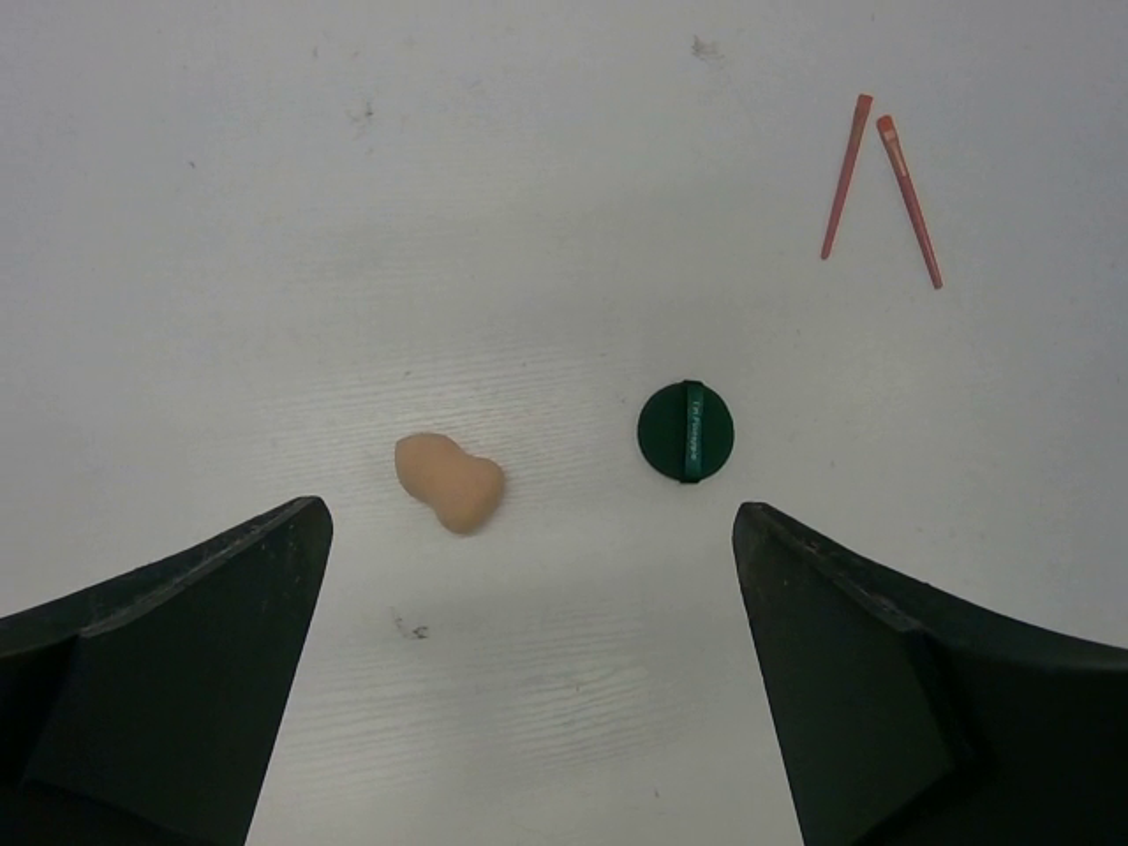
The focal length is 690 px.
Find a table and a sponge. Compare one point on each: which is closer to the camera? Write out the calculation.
Table: pixel (531, 177), depth ≈ 37.1 cm
Sponge: pixel (450, 485), depth ≈ 31.7 cm
Depths: 31.7 < 37.1
Closer: sponge
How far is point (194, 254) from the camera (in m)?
0.349
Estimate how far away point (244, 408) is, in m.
0.343
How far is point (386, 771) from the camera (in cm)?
32.9
